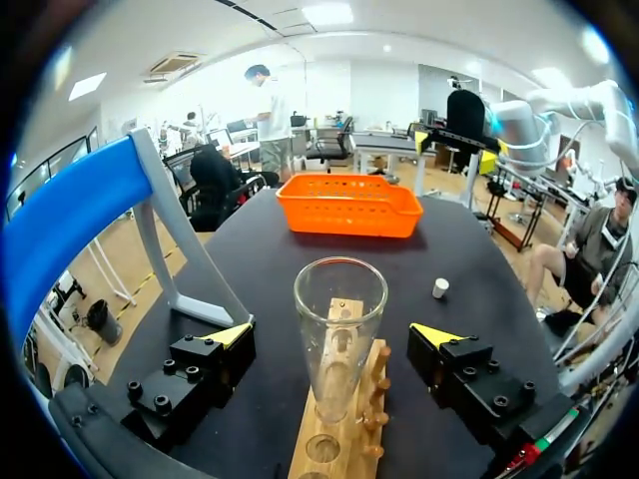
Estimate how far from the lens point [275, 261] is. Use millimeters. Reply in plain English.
Along the camera's viewing axis, point [275, 261] is 383 mm out.
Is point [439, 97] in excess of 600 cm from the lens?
No
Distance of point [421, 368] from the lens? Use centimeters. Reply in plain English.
The z-distance from the camera to point [421, 368] is 8.3 cm.
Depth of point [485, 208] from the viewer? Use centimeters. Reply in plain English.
Point [485, 208] appears at a camera distance of 241.4 cm.
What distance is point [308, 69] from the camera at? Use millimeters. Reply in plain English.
Looking through the camera, point [308, 69] is about 3535 mm away.
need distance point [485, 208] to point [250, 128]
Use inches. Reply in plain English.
The straight-line distance between point [485, 208] and point [250, 128] is 211.6 in.
